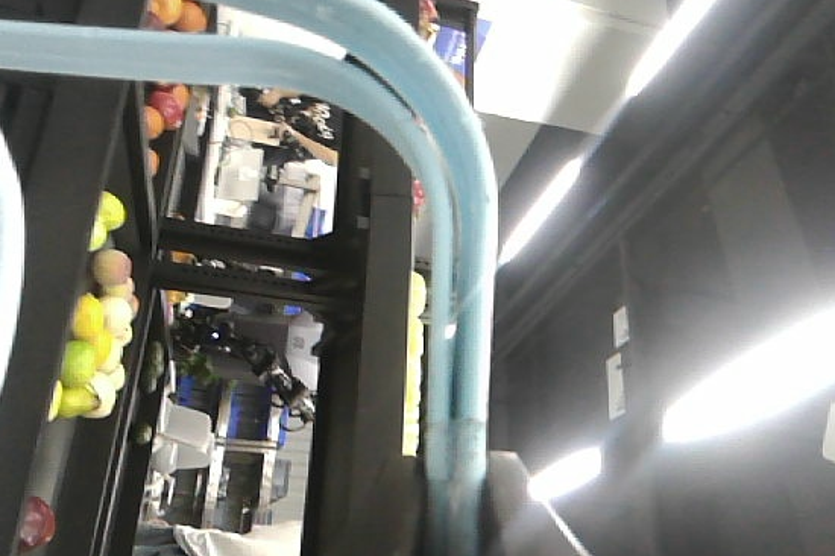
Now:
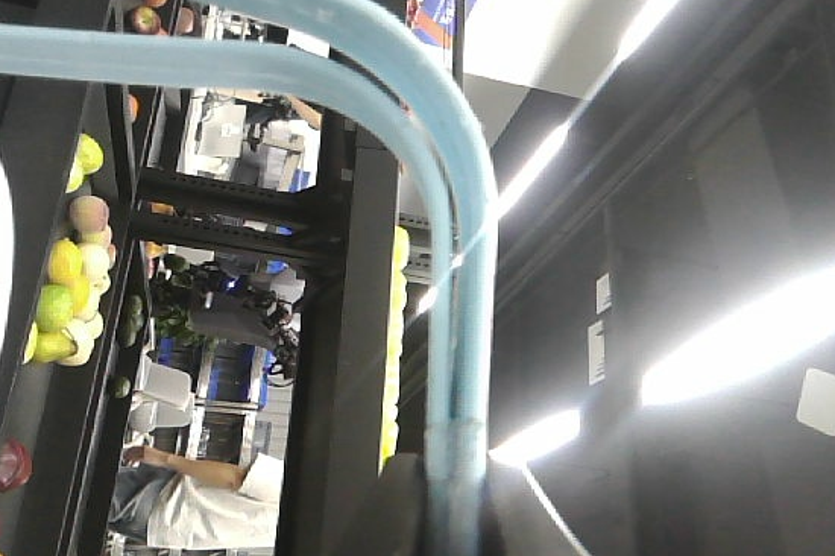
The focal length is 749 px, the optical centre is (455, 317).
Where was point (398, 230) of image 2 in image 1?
[414, 274]
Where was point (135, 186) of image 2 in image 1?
[156, 237]
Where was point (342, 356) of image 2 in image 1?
[361, 403]
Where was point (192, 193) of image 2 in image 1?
[210, 241]
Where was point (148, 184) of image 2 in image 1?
[168, 234]
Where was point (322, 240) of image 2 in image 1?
[339, 285]
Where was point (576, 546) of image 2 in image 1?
on the gripper
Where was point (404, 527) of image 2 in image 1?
on the gripper
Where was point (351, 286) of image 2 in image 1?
[369, 333]
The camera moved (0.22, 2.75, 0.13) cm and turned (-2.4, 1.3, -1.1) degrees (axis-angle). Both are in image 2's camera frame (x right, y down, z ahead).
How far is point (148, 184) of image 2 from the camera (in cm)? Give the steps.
Match in image 1: (168, 234)
Lens distortion: small
With the camera's turn undone = (168, 234) rotated by (2.4, -1.3, 1.1) degrees = (149, 195)
Shift in y = 195 - 184 = 11 px
Pixels from centre = 195 - 317 = -122 px
Depth = (focal length · move down - pixels from centre · move ahead) / shift = (749 · 2.75 - (-122) · 0.13) / 11 = (2059.75 - (-15.86)) / 11 = 2075.61 / 11 = 188.7 cm
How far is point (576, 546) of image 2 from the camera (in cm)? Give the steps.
Match in image 1: it moves with the camera, so can't triangulate
Estimated depth ≈ 9.0 cm
